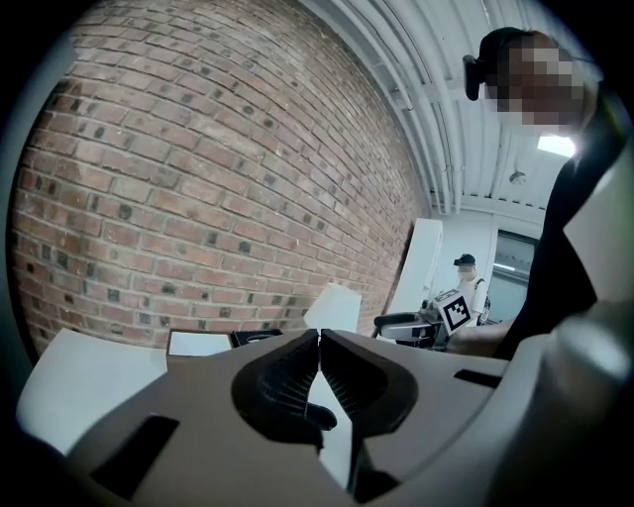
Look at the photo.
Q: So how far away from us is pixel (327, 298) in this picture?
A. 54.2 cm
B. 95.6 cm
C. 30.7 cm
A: A. 54.2 cm
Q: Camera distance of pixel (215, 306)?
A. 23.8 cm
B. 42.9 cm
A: B. 42.9 cm
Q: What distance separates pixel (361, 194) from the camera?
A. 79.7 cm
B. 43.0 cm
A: A. 79.7 cm
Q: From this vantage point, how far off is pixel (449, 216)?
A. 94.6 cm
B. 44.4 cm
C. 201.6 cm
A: C. 201.6 cm
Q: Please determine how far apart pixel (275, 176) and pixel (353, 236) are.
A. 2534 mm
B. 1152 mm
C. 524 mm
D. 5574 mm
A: C. 524 mm
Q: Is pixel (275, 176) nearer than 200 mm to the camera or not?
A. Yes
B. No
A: B. No
